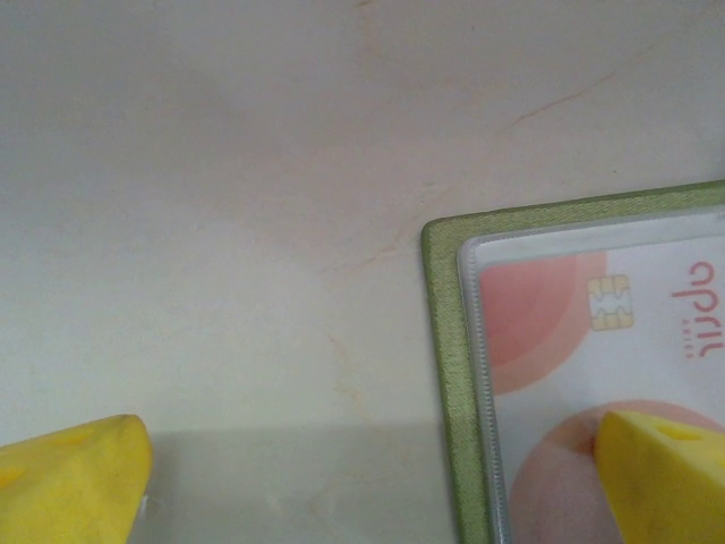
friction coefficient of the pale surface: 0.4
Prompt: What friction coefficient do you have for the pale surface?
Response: The pale surface has a friction coefficient of 0.4.

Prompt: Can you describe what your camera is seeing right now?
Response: I see a green holder with a clear window and a chip card inside, lying on a pale, veined surface between my yellow gripper fingers.

Prompt: Estimate depth: point (598, 422). I need it in cm. Digits only.
Response: 9.8

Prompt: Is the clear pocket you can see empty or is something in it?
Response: Filled with a card

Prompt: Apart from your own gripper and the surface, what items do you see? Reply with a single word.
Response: Cardholder

Prompt: Kindly provide the distance between the card holder @ (445, 374) and point (417, 171). I need it in cm. Digits only.
Response: 4.7

Prompt: Depth reading at the card holder @ (445, 374)? I need it in cm. Digits only.
Response: 10.2

